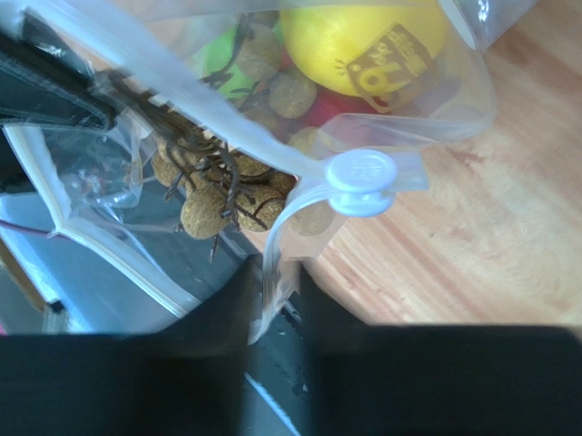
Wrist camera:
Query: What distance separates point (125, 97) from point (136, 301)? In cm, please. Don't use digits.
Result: Fifty-three centimetres.
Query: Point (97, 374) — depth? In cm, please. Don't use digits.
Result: Four centimetres.
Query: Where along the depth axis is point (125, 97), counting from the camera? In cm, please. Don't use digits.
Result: Fourteen centimetres.
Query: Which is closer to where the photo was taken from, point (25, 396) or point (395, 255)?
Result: Point (25, 396).
